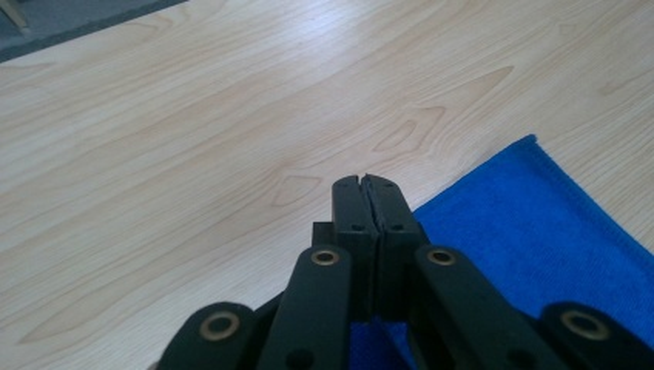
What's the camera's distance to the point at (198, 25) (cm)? 24.8 centimeters.
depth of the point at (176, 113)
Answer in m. 0.210 meters.
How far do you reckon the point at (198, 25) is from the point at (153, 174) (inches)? 5.0 inches.
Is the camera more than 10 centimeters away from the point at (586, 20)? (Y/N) Y.
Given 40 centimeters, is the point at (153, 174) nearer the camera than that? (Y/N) Y.
